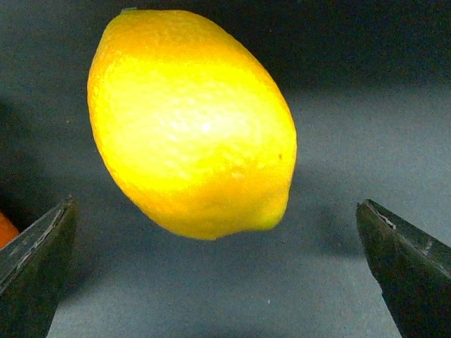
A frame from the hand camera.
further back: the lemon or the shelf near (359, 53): shelf
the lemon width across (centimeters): 6.4
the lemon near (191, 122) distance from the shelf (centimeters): 8.8
